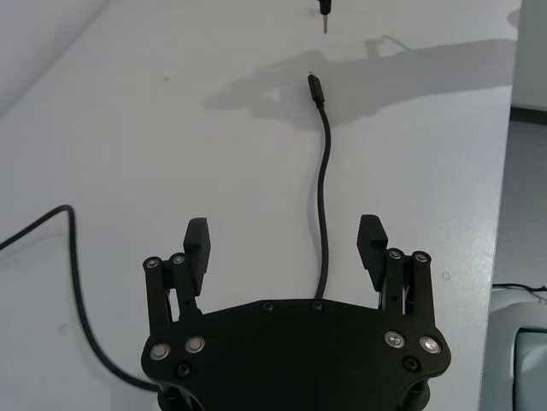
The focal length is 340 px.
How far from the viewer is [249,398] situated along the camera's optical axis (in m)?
0.093

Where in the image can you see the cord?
(321, 205)

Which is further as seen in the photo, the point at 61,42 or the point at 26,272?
the point at 61,42

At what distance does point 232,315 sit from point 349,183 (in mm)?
212

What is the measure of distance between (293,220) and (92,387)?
190mm

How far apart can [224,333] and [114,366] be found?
0.562 ft

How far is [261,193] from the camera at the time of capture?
30.8 cm

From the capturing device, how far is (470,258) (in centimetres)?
25.7

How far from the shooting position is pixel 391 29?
0.415m

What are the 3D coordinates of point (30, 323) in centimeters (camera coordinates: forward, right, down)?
(26.4, -19.2, 9.2)

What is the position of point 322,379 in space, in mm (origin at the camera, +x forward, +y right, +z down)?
(97, 14, 50)

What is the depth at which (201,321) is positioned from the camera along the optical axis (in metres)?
0.116

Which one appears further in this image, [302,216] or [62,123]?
[62,123]

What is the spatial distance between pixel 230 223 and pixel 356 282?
0.379ft

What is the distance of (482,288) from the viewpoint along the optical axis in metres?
0.245

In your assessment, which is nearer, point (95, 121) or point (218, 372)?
point (218, 372)

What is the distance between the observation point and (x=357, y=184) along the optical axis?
30.2 cm

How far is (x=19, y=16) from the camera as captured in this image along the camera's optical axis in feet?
1.351
